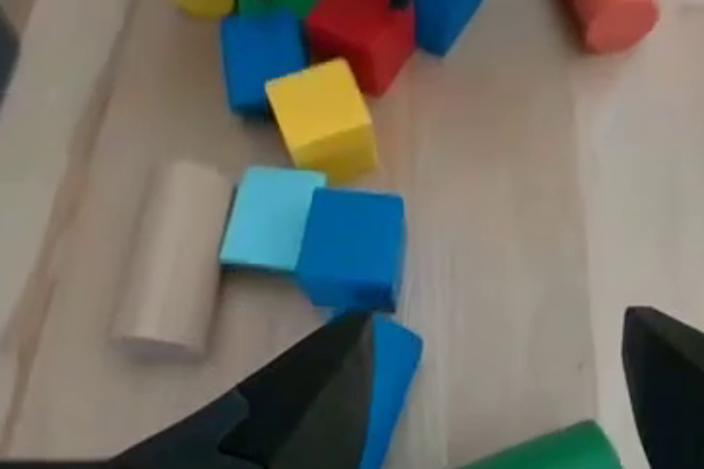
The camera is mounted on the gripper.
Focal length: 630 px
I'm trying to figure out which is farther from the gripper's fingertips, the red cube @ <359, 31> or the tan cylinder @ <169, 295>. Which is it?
the red cube
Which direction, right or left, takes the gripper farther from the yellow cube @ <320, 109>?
right
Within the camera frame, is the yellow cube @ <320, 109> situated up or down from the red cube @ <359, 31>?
down
